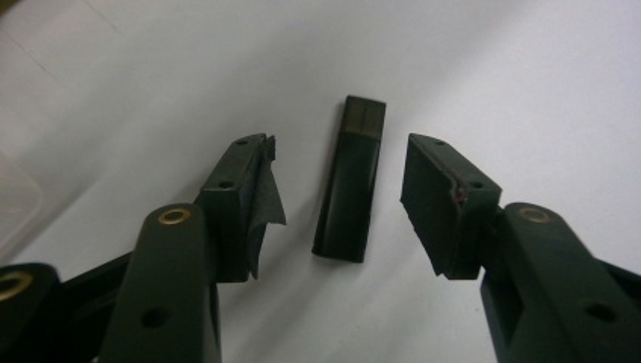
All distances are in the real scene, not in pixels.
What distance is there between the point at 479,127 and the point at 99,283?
135mm

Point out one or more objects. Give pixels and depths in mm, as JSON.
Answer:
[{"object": "small black bar", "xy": [351, 182], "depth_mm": 116}]

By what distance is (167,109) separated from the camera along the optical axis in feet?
0.410

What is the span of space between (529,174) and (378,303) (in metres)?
0.079

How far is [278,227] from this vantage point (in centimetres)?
12.1

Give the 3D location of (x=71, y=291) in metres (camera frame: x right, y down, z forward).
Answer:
(-0.049, 0.022, 0.064)

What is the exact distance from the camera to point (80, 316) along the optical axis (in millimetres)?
63

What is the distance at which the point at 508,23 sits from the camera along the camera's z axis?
0.140 m

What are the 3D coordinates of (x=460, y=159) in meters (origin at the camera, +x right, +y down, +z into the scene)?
(0.038, -0.006, 0.088)

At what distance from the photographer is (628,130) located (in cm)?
13.5

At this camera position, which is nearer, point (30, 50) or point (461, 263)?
point (461, 263)

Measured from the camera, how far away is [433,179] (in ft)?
0.284

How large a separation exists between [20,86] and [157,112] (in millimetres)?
52

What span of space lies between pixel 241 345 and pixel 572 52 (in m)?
0.178

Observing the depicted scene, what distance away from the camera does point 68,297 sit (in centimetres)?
6.4

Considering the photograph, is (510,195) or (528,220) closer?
(528,220)

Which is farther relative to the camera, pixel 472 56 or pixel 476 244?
pixel 472 56

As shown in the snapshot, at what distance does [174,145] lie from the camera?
123 mm
